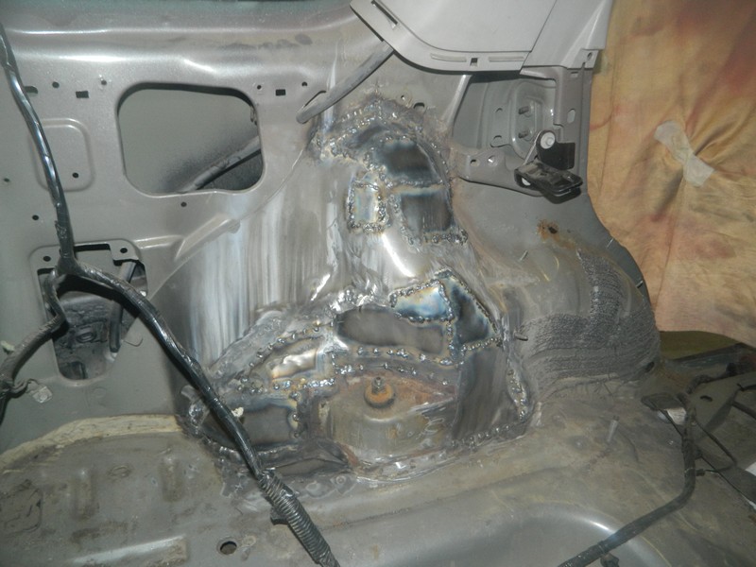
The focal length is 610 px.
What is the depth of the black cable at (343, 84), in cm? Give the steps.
Edge pixels: (299, 123), (391, 46)
True size: about 18.2 cm
Apparent size = sqrt((391 - 299)^2 + (123 - 46)^2) = 120 px
Distance from the camera = focal length * true size / apparent size = 610 * 18.2 / 120 = 92.5 cm
